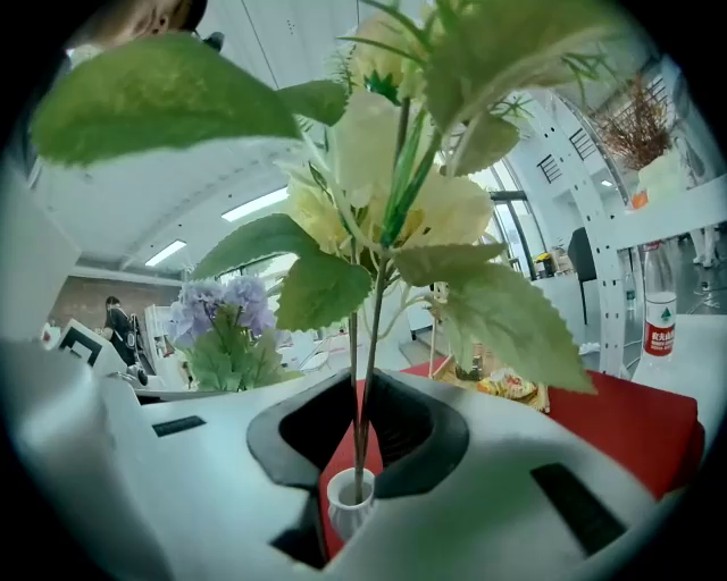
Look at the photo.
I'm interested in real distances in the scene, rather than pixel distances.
Input: Measure how far the spot at <514, 218> and the spot at <340, 305> are from each other.
Output: 18.4 ft
Input: How far back from the lens is the spot at <240, 161>?
Output: 4.9 ft
Input: When you look at this picture and think about how far things are from the camera, which would you say is nearer, the spot at <340, 305> or the spot at <495, 379>?
Output: the spot at <340, 305>
Input: Which is closer to where the photo was taken from, the spot at <498, 201> or the spot at <212, 208>?
Output: the spot at <212, 208>
Input: please estimate depth for the spot at <507, 228>
Output: 11.7 ft
Input: How far from the spot at <498, 201> is the spot at <212, 208>?
Output: 19.8 ft
Input: how far away is the spot at <514, 218> from the camera in this shot
Output: 11.6 ft
